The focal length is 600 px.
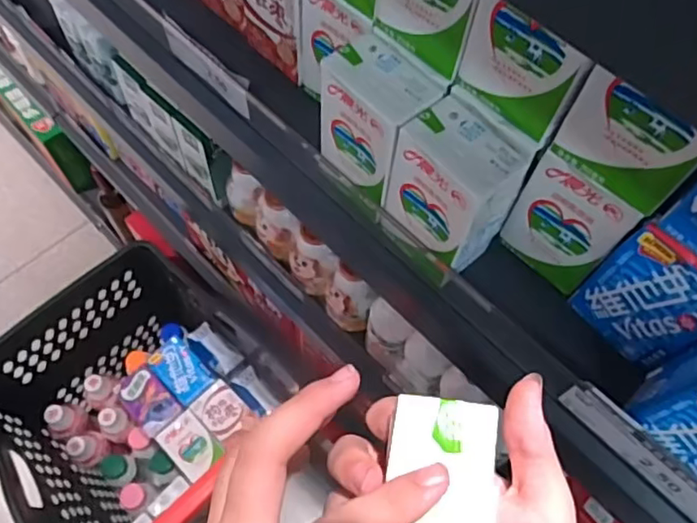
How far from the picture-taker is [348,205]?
43.3 centimetres

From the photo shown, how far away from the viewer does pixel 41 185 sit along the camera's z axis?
1.794 metres

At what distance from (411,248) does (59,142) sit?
51.81 inches

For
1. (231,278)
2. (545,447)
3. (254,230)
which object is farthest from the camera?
(231,278)

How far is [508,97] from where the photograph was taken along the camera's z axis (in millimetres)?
320

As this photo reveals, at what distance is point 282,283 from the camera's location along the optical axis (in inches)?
27.73

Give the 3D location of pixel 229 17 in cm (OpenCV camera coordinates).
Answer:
(-9.9, -20.3, 49.7)

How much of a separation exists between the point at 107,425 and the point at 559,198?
3.193ft

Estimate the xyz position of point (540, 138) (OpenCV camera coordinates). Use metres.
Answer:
(0.104, -0.067, 0.325)

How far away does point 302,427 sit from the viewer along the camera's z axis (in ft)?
0.794

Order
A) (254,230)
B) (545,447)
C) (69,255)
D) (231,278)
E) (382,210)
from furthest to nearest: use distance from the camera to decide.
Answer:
(69,255), (231,278), (254,230), (382,210), (545,447)

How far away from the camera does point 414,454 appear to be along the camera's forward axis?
0.777 ft

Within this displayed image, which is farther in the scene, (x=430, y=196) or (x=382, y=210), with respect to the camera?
(x=382, y=210)

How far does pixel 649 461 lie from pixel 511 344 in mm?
98

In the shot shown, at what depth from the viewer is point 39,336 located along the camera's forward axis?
1.049 metres

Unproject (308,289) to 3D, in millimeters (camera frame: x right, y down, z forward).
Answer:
(-45, 31, 668)

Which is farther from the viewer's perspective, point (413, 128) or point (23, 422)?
point (23, 422)

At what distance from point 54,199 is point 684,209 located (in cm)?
188.8

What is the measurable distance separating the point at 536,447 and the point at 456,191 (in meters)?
0.138

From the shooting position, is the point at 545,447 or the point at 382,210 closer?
the point at 545,447

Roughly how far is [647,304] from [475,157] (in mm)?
132

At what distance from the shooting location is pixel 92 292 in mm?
1085

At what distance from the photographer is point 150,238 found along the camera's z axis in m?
1.175
